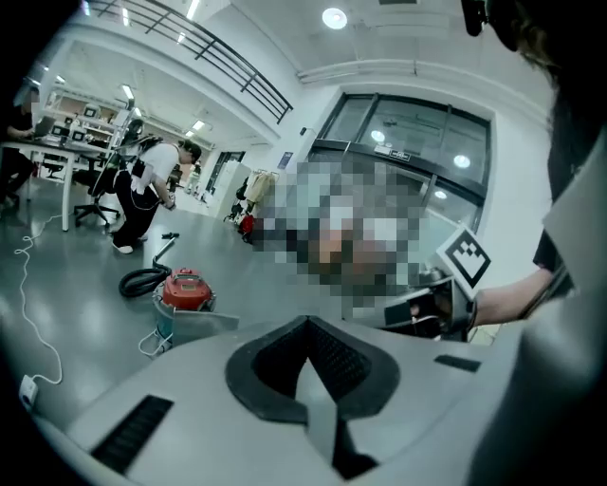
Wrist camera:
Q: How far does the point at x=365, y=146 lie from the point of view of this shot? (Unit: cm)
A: 233.4 cm.
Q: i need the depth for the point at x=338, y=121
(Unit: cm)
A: 290.8 cm.
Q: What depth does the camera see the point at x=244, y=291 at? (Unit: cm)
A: 140.7 cm.
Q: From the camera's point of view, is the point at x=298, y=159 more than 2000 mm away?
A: Yes.
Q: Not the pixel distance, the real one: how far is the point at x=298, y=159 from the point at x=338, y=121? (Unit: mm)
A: 1491 mm.
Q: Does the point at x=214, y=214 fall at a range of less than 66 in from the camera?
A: No.
